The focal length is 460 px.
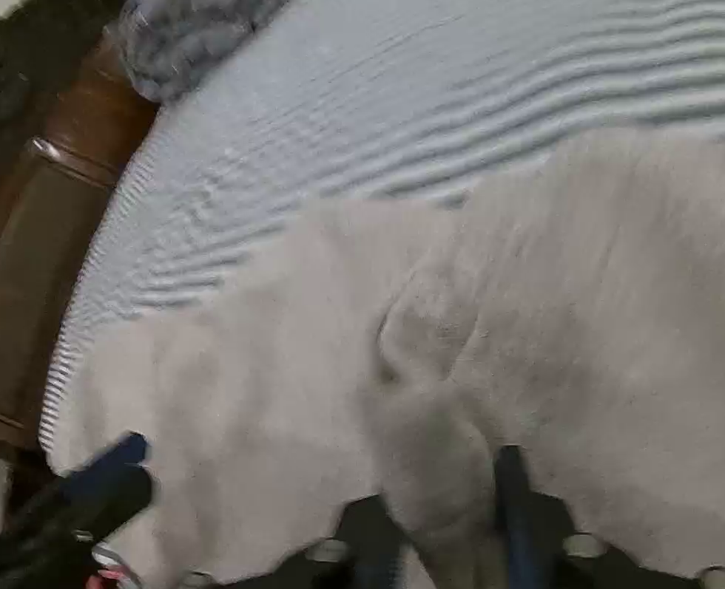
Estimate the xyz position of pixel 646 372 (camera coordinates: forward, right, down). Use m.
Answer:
(0.104, 0.076, 0.020)

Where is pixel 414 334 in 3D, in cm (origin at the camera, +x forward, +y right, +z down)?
(14.6, 1.7, 1.3)

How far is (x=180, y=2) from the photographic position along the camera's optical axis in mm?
832

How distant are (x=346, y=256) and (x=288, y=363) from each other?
59mm

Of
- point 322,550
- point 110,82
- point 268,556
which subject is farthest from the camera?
point 110,82

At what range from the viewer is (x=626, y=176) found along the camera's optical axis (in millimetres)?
125

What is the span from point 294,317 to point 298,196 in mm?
98

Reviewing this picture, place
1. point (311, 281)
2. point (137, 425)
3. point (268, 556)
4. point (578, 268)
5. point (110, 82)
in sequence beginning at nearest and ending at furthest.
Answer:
point (578, 268), point (268, 556), point (311, 281), point (137, 425), point (110, 82)

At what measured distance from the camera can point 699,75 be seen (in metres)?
0.13

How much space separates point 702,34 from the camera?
13.6 cm

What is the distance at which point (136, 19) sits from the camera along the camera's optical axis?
35.12 inches

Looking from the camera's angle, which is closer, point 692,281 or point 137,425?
point 692,281

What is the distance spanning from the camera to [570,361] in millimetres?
119

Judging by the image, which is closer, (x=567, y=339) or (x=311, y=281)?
(x=567, y=339)

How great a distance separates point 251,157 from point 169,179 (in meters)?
0.32

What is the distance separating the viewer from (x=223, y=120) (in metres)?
0.57

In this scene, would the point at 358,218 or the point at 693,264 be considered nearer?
the point at 693,264

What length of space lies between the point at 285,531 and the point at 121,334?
0.29 meters

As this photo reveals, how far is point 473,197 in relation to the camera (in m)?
0.17

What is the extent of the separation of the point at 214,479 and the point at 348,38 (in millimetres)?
395

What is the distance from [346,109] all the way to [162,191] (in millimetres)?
442

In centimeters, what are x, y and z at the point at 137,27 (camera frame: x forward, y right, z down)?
(91.6, -60.1, -68.3)

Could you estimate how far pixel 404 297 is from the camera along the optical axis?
0.16m
